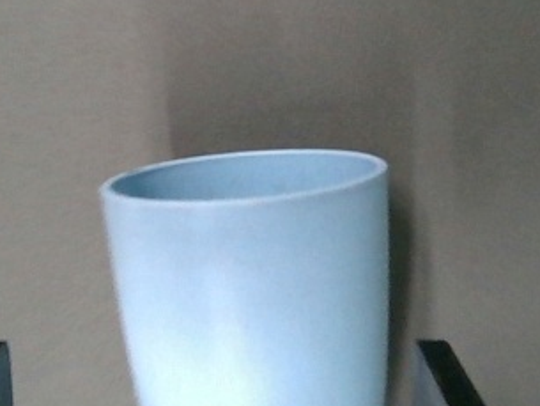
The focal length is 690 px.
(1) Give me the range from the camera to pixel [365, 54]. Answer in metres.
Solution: 0.226 m
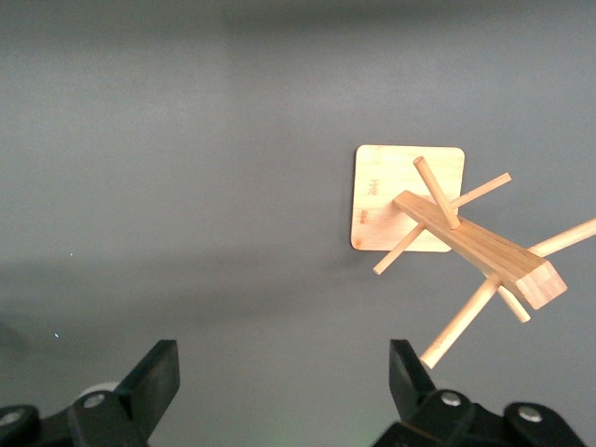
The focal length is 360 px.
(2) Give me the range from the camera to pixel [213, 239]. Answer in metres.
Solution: 0.573 m
